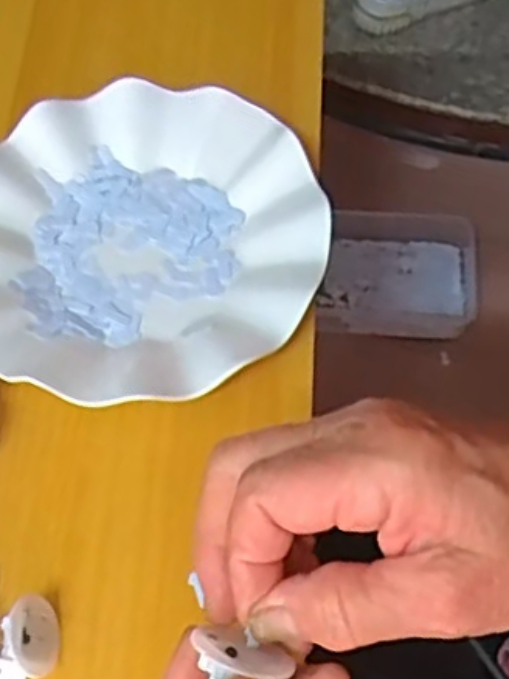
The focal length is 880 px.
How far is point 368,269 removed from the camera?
1089 millimetres

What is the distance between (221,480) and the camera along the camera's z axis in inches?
10.76

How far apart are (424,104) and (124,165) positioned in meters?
0.775

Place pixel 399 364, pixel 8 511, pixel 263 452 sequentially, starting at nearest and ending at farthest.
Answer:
pixel 263 452
pixel 8 511
pixel 399 364

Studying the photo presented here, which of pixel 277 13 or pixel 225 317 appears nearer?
pixel 225 317

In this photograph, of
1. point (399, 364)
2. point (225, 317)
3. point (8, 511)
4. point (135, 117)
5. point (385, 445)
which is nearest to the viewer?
point (385, 445)

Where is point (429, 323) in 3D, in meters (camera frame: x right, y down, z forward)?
(0.199, -0.016, 1.025)

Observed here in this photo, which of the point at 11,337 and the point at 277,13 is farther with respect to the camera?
the point at 277,13

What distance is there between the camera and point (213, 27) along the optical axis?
0.550 meters

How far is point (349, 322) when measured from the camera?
1032 mm

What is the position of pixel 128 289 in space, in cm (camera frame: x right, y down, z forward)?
(-6.3, -2.4, 43.8)

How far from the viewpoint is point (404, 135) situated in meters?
1.205

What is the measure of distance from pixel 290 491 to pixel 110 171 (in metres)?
0.275

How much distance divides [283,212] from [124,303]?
9.2 cm

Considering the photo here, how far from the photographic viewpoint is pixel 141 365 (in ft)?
1.337

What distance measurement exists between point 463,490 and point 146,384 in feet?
0.639

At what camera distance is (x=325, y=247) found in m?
0.429

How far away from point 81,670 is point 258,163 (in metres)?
0.265

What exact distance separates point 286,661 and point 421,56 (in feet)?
3.452

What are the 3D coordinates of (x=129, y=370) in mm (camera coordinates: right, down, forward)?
(-58, 15, 404)

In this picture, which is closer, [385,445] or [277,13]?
[385,445]

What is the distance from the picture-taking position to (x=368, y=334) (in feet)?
3.361

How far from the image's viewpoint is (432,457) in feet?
0.781
